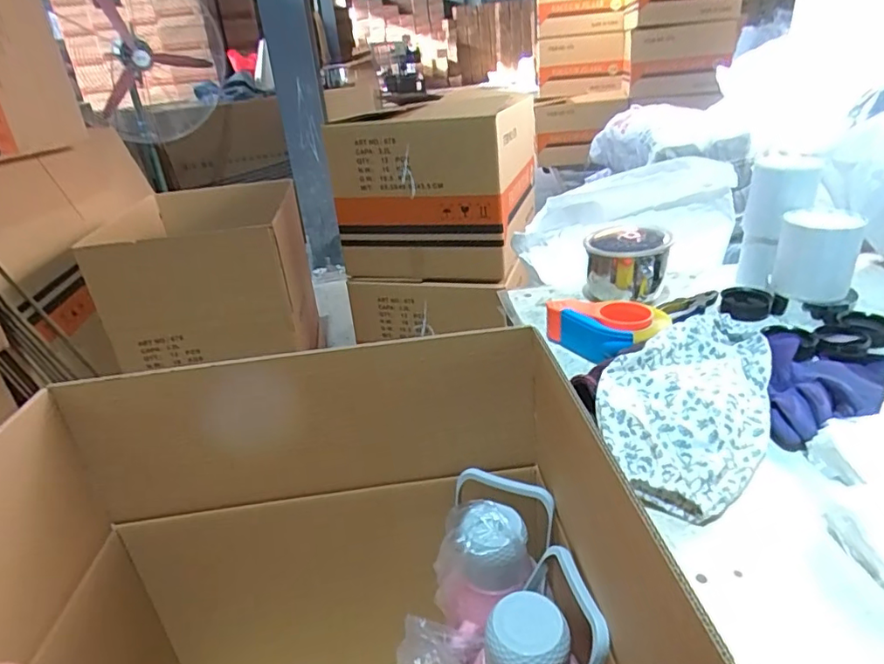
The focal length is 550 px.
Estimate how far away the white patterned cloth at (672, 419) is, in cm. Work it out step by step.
Opposite edges: (699, 314), (699, 524)
Real span ~ 25.5 cm
Span in pixels = 524 - 314 = 210 px
Distance = focal length * real span / span in pixels = 550 * 25.5 / 210 = 66.8 cm
